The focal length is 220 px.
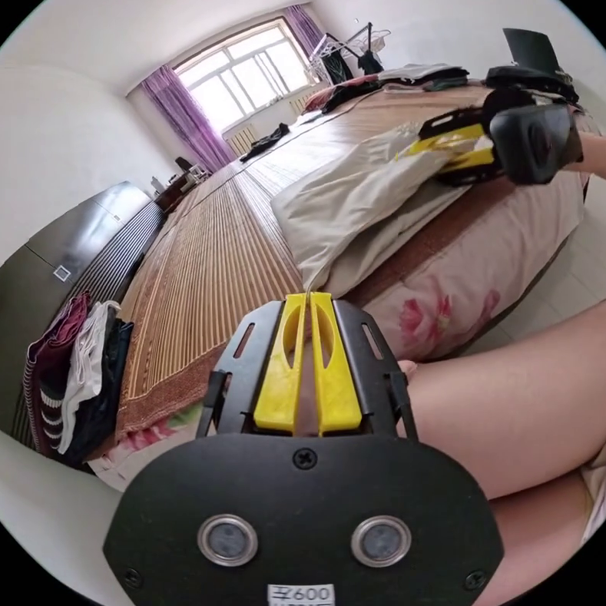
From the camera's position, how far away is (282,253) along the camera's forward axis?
0.52 m

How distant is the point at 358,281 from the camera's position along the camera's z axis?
12.99 inches

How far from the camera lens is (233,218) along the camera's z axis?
0.89m

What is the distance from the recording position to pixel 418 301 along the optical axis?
0.32 metres

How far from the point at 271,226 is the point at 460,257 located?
52.4 centimetres

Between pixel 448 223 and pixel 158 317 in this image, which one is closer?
pixel 448 223

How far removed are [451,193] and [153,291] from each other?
44.11 inches

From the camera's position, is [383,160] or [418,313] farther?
[383,160]

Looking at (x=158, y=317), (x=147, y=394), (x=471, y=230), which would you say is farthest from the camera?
(x=158, y=317)

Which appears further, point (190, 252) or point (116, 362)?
point (190, 252)

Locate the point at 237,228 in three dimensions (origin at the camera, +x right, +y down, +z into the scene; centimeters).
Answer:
(-25.3, -28.8, 78.0)

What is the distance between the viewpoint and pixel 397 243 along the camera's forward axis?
1.118 ft

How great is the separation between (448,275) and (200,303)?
596 millimetres

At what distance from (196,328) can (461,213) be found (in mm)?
652

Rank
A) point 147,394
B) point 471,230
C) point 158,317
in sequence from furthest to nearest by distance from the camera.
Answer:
point 158,317 → point 147,394 → point 471,230

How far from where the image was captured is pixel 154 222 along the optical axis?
98.52 inches

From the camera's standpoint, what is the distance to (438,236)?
0.33m

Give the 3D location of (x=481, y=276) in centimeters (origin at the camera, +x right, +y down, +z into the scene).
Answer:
(31.7, -4.3, 30.2)

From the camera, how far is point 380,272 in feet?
1.15

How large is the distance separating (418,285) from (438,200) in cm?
17.9

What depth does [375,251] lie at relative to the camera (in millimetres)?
331

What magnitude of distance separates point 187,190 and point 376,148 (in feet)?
11.57

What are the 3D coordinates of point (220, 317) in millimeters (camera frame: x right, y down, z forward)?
(-197, 35, 489)
